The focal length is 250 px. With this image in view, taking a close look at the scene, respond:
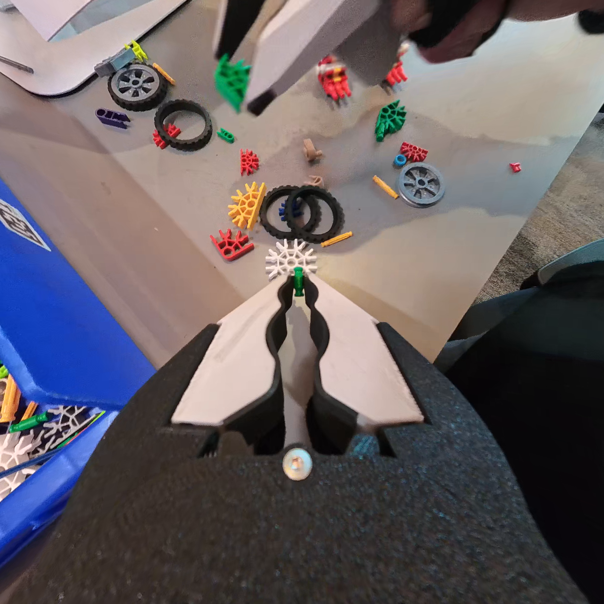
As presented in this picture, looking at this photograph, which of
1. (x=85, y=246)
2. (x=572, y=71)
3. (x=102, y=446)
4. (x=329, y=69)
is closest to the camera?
(x=102, y=446)

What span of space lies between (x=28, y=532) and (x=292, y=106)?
314 mm

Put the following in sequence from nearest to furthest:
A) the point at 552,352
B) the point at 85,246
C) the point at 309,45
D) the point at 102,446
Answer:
1. the point at 102,446
2. the point at 309,45
3. the point at 552,352
4. the point at 85,246

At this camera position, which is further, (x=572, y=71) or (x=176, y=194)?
(x=572, y=71)

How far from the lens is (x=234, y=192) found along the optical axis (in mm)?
202

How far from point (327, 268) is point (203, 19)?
27.3 cm

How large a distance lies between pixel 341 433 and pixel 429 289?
6.11 inches

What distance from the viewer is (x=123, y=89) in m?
0.215

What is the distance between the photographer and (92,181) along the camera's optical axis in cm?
19.7

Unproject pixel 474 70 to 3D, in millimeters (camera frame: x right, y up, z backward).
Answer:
(167, 223, -244)

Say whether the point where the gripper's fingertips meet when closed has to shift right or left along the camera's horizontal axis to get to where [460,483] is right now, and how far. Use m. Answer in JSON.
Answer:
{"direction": "right", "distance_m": 0.032}

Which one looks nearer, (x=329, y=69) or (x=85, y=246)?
(x=85, y=246)

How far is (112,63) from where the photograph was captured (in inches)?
8.01

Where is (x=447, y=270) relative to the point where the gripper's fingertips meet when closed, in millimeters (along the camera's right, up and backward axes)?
(113, 9, -45)

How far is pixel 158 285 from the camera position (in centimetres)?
18.2

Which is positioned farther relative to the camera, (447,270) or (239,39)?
(447,270)

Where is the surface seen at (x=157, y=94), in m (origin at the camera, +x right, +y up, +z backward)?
(-0.120, 0.172, -0.210)

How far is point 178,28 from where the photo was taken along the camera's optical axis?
9.31 inches

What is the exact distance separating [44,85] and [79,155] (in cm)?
7.3

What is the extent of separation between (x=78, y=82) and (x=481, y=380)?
0.401 meters

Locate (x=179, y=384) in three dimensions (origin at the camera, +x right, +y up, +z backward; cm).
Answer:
(-3.5, -2.4, -7.2)

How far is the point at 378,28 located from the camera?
0.361 ft

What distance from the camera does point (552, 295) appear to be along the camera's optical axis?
19.9 cm

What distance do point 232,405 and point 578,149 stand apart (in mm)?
2321

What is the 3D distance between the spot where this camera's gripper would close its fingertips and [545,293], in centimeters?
20.9

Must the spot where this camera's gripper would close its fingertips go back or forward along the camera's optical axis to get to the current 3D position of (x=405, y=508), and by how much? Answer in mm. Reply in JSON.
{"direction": "back", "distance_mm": 107}

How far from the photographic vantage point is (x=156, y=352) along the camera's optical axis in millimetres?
171
